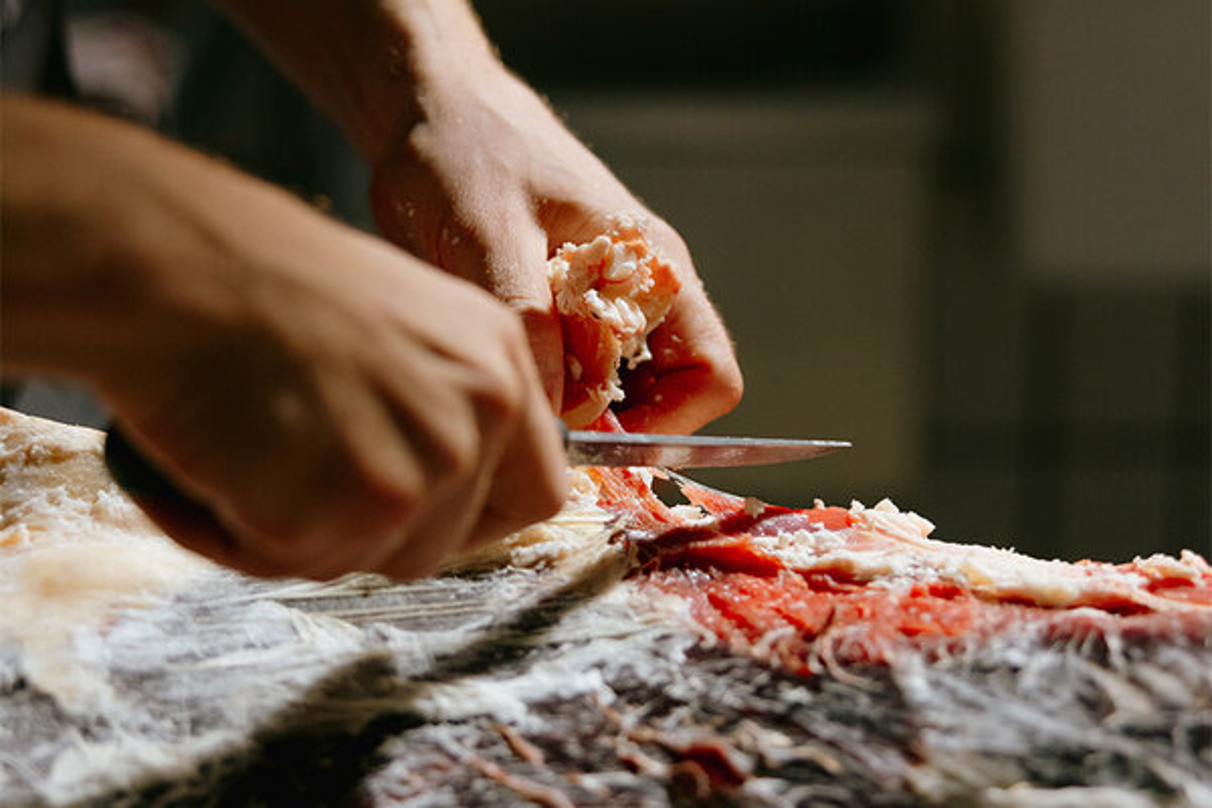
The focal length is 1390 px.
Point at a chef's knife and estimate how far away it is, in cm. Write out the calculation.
Location: (572, 441)
Edges: (112, 471), (845, 441)
Apparent size = √((845 − 112)² + (471 − 441)²) = 734 px
True size ≈ 20.0 cm
Distance = focal length × true size / apparent size = 1390 × 20.0 / 734 = 37.9 cm
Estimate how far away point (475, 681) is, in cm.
35.4
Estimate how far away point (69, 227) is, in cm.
27.3
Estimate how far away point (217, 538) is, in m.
0.325
